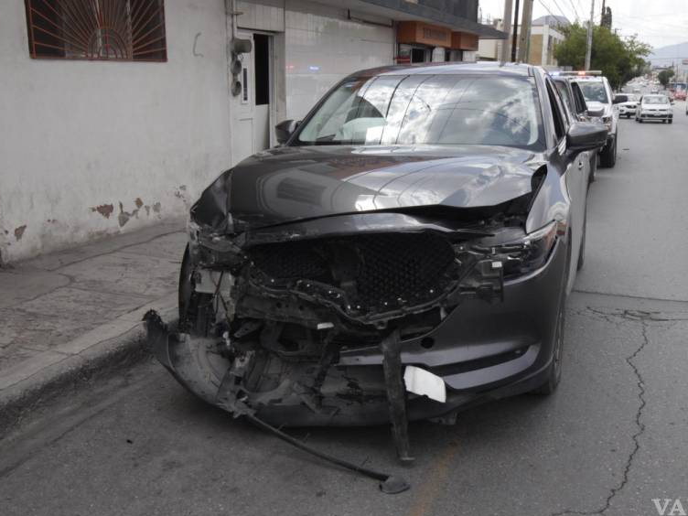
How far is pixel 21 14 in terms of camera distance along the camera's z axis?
6.37m

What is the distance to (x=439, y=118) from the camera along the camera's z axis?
4.87m

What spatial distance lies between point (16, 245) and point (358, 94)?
332 cm

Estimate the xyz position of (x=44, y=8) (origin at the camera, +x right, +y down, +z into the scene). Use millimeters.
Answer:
(-2702, -2252, 6805)

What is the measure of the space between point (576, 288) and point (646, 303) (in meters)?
0.61

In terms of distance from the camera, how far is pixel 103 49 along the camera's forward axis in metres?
7.45

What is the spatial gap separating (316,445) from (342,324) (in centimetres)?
68

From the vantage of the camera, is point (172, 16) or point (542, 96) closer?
point (542, 96)

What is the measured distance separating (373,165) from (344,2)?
910cm

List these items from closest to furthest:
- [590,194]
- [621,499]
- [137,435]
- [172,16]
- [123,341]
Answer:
[621,499] → [137,435] → [123,341] → [172,16] → [590,194]

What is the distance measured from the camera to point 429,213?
11.1ft

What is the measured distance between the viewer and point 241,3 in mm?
9871

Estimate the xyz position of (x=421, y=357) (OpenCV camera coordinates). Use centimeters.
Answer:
(35, 44, 331)

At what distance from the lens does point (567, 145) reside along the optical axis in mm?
4906

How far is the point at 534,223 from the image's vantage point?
3.51 meters

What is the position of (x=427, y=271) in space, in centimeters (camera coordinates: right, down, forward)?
(38, 6, 339)

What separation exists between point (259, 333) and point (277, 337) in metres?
0.15

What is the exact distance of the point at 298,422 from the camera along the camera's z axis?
3.54m

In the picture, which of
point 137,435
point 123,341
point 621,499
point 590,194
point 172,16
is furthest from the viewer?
point 590,194

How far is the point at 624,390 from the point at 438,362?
1.57 metres

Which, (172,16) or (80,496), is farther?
(172,16)

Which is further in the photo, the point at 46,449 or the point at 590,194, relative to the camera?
the point at 590,194

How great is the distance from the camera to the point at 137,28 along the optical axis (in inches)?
314
